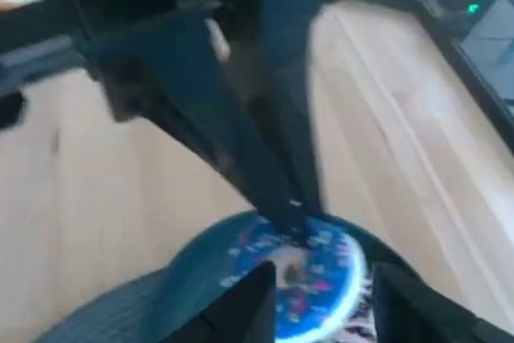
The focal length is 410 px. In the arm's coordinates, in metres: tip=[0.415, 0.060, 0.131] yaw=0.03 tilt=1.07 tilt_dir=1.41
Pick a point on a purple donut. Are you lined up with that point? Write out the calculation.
Purple donut: at (295, 278)
Where the gripper would land if lowered vertically: (302, 319)
Gap right in the image ≈ -0.003 m
Gap up in the image ≈ 0.014 m
Image right, in the arm's axes = (cos(yaw), sin(yaw)) = (cos(0.03), sin(0.03)) = (1.000, 0.030)
Image up, in the arm's axes = (-sin(yaw), cos(yaw)) = (-0.030, 1.000)
Move = gap right * image right + gap up * image up = -0.003 * (1.000, 0.030) + 0.014 * (-0.030, 1.000) = (-0.003, 0.014) m
Target = tip + move = (0.415, 0.060) + (-0.003, 0.014) = (0.412, 0.074) m
Distance to move = sqrt((-0.003)^2 + 0.014^2) = 0.014 m
Lined up (within 0.02 m)? 0.014 < 0.02, so yes
